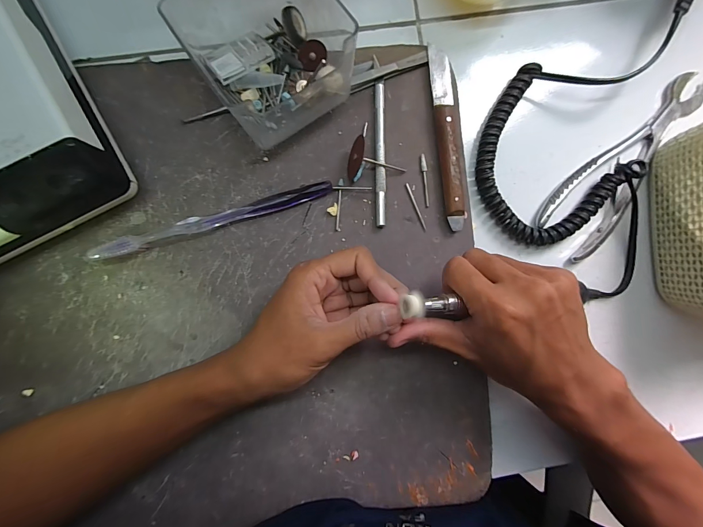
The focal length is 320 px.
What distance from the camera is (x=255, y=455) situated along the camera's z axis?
10.54 inches

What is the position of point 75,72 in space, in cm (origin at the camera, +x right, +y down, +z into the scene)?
(-20.2, -14.0, 23.8)

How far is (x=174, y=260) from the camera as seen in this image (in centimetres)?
26.3

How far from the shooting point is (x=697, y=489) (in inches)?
9.49

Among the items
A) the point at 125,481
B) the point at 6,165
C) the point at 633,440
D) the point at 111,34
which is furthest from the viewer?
the point at 111,34

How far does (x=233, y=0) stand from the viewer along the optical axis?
229mm

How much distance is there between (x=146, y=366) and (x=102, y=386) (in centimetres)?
3.6

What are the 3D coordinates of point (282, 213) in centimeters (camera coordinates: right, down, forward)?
(-5.7, -4.1, 26.9)

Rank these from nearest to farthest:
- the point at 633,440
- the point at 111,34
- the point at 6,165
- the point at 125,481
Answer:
the point at 6,165 → the point at 633,440 → the point at 125,481 → the point at 111,34

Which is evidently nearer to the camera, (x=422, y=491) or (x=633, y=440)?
(x=633, y=440)

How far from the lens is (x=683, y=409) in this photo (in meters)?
0.293

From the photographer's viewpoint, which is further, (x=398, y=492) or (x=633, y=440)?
(x=398, y=492)

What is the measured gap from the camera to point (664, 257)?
0.271 meters

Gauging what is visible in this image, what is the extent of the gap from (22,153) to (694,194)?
0.457m

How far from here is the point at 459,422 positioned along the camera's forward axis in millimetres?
276

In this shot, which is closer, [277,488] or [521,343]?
[521,343]

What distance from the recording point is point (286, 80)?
245mm

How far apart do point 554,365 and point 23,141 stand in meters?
0.354

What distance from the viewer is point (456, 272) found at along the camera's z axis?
21.7cm

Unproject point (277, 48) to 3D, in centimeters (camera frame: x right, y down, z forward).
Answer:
(-5.8, -16.8, 25.4)

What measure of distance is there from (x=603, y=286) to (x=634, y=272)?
28 mm

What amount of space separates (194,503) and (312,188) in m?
0.273

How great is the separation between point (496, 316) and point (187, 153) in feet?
0.854
